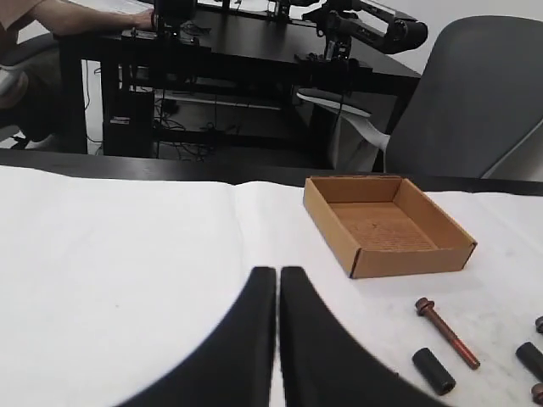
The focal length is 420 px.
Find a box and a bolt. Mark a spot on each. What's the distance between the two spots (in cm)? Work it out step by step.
Box: pixel (411, 256), depth ≈ 45.0 cm
Bolt: pixel (446, 332), depth ≈ 38.7 cm
Difference in the image plane ≈ 6.0 cm
Depth difference = 45.0 - 38.7 = 6.3 cm
Straight-line distance = √(difference in the image plane² + depth difference²) = √(6.0² + 6.3²) = 8.7 cm
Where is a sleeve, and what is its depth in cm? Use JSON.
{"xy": [433, 370], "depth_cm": 33.9}
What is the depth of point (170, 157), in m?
2.126
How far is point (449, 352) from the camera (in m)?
0.378
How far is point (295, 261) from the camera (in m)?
0.454
